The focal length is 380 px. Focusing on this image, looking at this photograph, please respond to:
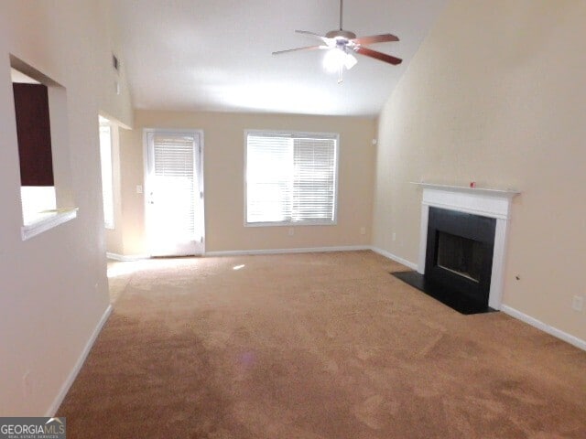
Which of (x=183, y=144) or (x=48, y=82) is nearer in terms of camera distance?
(x=48, y=82)

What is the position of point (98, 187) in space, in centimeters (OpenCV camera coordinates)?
(-180, -29, 353)

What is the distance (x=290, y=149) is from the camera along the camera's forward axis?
6594 millimetres

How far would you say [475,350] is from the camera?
3.18m

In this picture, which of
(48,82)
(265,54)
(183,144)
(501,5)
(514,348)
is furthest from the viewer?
(183,144)

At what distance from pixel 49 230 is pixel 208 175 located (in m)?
4.02

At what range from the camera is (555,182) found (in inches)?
136

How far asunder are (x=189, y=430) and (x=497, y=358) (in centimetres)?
242

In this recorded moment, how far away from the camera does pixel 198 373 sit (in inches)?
109

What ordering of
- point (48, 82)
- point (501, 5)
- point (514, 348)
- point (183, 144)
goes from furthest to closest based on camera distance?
point (183, 144) > point (501, 5) > point (514, 348) > point (48, 82)

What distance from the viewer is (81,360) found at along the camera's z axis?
285cm

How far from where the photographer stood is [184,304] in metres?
4.18

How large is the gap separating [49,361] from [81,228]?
3.59 feet

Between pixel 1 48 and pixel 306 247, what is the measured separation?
18.1ft

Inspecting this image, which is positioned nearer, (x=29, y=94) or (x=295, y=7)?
(x=29, y=94)

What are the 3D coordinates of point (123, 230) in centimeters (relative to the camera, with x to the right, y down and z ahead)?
(-270, 18, 605)

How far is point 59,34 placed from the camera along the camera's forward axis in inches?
100

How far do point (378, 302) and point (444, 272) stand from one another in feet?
4.09

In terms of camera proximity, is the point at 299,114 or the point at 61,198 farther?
the point at 299,114

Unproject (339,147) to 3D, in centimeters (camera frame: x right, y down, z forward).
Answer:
(82, -128, 675)

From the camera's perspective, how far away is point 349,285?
489 cm

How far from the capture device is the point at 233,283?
16.3 feet

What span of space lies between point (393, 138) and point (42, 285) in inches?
211
